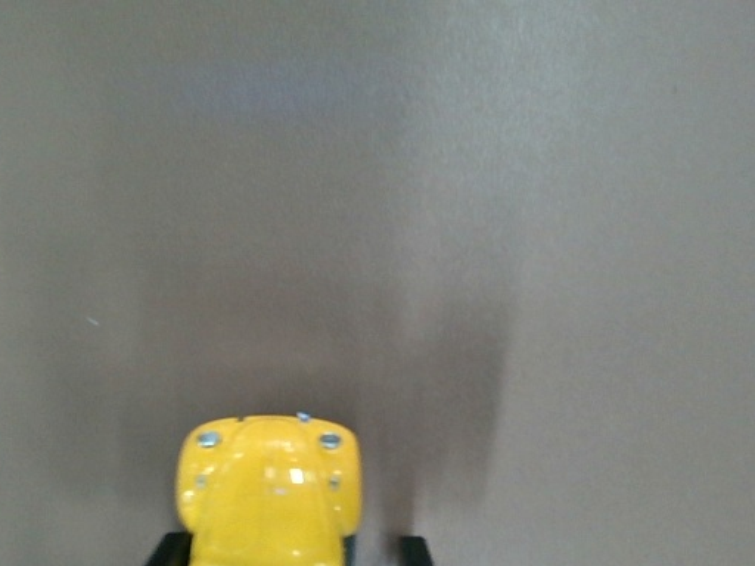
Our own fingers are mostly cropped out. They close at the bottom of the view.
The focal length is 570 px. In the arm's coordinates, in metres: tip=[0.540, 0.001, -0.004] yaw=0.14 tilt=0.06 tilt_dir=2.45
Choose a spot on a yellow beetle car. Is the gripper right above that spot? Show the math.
Yellow beetle car: at (264, 549)
Spot straight below the gripper: (297, 563)
Offset right in the image: about -0.002 m
Offset up in the image: about 0.021 m
Image right, in the arm's axes = (cos(yaw), sin(yaw)) = (cos(0.14), sin(0.14)) = (0.990, 0.140)
Image up, in the arm's axes = (-sin(yaw), cos(yaw)) = (-0.140, 0.990)
Move = offset right * image right + offset up * image up = -0.002 * (0.990, 0.140) + 0.021 * (-0.140, 0.990) = (-0.005, 0.021) m
Target = tip + move = (0.540, 0.001) + (-0.005, 0.021) = (0.535, 0.022) m
Length of the move = sqrt((-0.005)^2 + 0.021^2) = 0.022 m
Lined up (within 0.02 m)? 0.022 >= 0.02, so no
